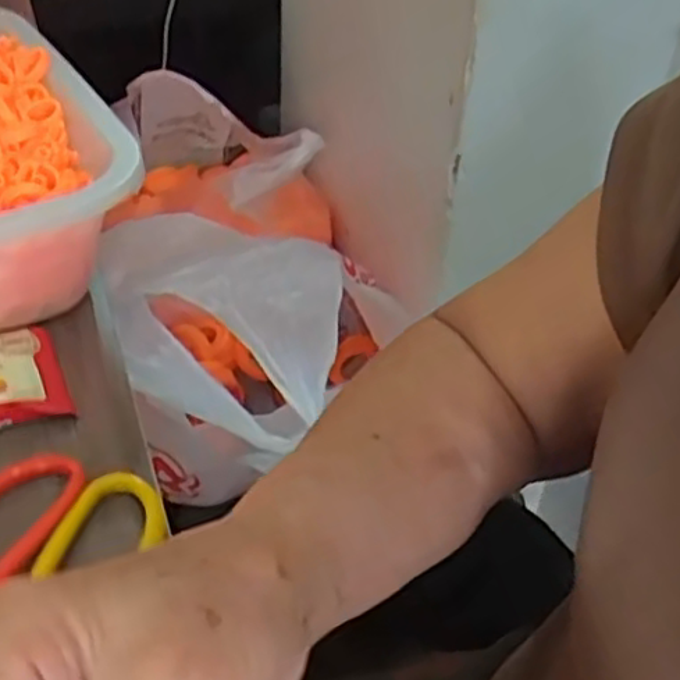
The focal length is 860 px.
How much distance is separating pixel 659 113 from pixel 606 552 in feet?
0.46

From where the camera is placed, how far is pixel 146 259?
0.78m

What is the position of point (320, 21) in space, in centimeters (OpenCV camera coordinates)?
(-2.1, -34.3, 93.3)

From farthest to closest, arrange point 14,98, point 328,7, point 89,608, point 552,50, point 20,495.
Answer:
point 328,7
point 552,50
point 14,98
point 20,495
point 89,608

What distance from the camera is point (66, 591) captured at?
0.18 metres

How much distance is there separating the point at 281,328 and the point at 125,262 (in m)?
0.23

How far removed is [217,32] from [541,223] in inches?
23.24

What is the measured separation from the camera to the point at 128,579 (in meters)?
0.19

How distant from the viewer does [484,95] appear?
62.5 centimetres

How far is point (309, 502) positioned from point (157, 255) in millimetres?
583

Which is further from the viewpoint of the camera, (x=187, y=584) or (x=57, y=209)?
(x=57, y=209)

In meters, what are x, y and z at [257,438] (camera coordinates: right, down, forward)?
(-0.057, 0.069, 0.603)

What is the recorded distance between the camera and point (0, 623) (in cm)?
17.6

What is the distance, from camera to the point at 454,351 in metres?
0.35

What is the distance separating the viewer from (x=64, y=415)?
1.376 feet

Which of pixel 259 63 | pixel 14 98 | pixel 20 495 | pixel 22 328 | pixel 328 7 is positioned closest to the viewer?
pixel 20 495

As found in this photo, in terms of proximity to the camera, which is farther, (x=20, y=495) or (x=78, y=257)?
(x=78, y=257)

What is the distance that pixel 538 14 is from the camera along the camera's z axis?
0.60 metres

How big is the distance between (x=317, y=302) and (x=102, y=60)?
53.3 centimetres

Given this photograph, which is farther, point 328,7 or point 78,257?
point 328,7

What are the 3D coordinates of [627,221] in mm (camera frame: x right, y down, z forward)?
(91, -38, 278)

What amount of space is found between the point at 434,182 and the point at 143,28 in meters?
0.38

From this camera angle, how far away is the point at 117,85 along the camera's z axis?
102.1cm
